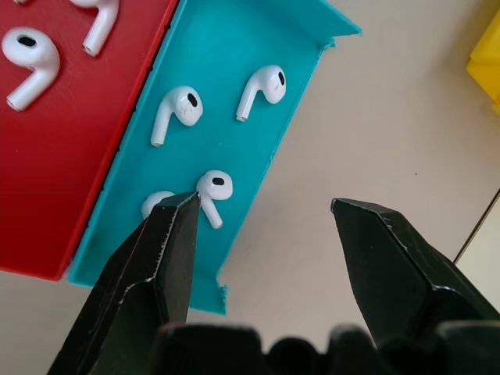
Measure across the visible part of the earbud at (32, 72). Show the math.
True span ≈ 2.6 cm
Opposite edges: (28, 28), (35, 98)
Span in pixels = √((35 − 28)² + (98 − 28)²) = 70 px
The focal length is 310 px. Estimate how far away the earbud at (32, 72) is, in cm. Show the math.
Depth = focal length × true span ÷ span in pixels = 310 × 2.6 ÷ 70 = 11.5 cm
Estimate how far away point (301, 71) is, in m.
0.159
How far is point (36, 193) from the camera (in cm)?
13.0
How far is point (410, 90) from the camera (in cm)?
18.3
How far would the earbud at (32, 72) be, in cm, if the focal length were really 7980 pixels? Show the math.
Depth = focal length × true span ÷ span in pixels = 7980 × 2.6 ÷ 70 = 296.4 cm
